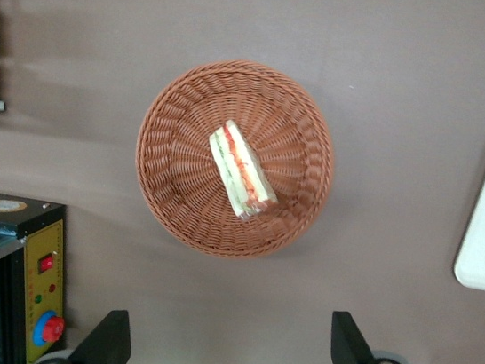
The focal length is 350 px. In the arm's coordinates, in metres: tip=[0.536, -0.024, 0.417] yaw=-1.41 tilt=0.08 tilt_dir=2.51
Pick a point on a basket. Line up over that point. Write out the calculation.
Basket: at (177, 165)
Going straight down, the gripper lands at: (261, 196)
Gap right in the image ≈ -0.141 m
Gap up in the image ≈ 0.029 m
Image right, in the arm's axes = (cos(yaw), sin(yaw)) = (cos(-1.41), sin(-1.41)) = (0.160, -0.987)
Image up, in the arm's axes = (-sin(yaw), cos(yaw)) = (0.987, 0.160)
Move = gap right · image right + gap up · image up = -0.141 · (0.160, -0.987) + 0.029 · (0.987, 0.160) = (0.006, 0.144) m
Goal = tip + move = (0.536, -0.024) + (0.006, 0.144) = (0.542, 0.120) m
Length of the move = √(0.006² + 0.144²) = 0.144 m
Lined up already (within 0.02 m)? 0.144 ≥ 0.02, so no
